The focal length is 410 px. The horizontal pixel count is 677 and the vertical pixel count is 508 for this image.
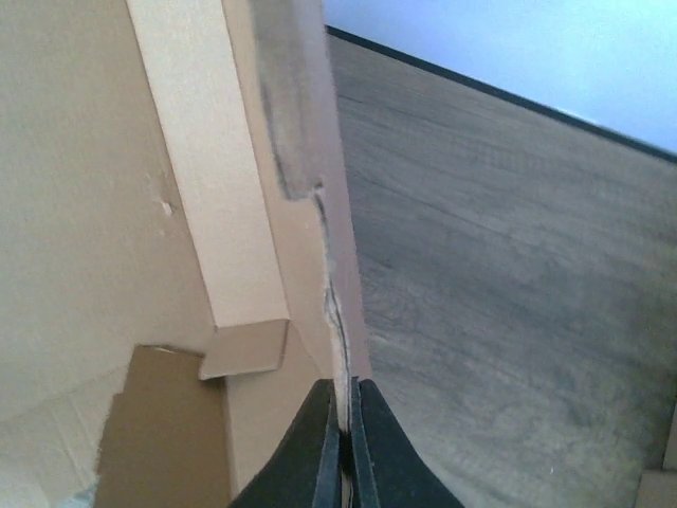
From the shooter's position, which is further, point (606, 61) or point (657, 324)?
point (606, 61)

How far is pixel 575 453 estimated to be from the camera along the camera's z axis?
30.4 centimetres

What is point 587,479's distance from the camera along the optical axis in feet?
0.974

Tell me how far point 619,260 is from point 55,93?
45.5 centimetres

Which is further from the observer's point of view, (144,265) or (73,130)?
(144,265)

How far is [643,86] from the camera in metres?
0.418

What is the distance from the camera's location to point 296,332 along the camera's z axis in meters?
0.303

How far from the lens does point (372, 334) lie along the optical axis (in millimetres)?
330

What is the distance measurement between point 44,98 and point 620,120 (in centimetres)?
53.4

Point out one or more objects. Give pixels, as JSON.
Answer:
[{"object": "box wall", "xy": [302, 158]}]

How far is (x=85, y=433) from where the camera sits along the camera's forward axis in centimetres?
25.3

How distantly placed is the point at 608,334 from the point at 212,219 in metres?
0.337

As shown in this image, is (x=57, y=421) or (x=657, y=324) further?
(x=657, y=324)

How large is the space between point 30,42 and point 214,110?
0.319 feet

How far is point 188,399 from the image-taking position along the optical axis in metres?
0.280

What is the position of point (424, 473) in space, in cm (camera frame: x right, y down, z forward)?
(1.2, 3.0, 5.6)

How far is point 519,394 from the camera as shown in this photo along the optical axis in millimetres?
319

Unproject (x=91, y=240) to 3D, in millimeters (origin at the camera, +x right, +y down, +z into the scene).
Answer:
(-152, -8, 254)
